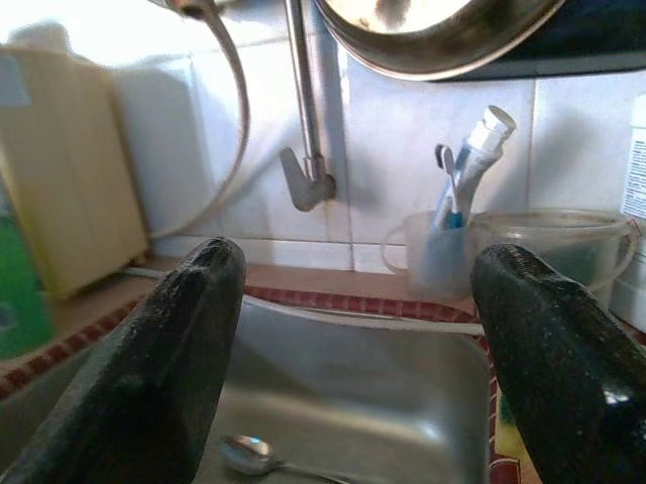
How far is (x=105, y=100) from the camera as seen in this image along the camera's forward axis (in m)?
0.521

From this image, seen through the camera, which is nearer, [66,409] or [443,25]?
[66,409]

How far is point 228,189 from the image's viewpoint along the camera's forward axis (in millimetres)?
539

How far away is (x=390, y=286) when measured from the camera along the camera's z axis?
45.9cm

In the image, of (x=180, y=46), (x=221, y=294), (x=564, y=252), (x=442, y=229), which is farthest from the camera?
(x=180, y=46)

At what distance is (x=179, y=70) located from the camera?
51.2cm

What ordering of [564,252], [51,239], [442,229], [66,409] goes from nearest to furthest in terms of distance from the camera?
[66,409] → [564,252] → [442,229] → [51,239]

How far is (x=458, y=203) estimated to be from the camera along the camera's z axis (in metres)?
0.366

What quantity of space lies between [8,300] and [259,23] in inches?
14.99

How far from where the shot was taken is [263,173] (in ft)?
1.680

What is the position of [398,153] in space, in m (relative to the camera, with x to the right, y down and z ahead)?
(0.081, -0.089, 0.442)

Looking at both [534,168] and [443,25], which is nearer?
[443,25]

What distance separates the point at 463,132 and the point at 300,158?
0.609 feet

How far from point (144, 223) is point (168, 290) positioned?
0.581 m

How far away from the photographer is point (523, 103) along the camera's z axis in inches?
15.08

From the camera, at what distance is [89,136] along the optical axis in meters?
0.498

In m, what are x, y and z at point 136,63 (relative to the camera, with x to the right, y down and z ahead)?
(-0.245, -0.227, 0.532)

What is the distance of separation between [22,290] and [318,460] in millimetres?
344

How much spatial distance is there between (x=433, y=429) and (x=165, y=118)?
497mm

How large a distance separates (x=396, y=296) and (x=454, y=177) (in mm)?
150

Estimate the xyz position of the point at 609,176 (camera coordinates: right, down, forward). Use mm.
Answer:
(265, -55, 375)

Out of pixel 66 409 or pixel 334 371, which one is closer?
pixel 66 409

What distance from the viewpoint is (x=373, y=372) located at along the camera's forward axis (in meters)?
0.436
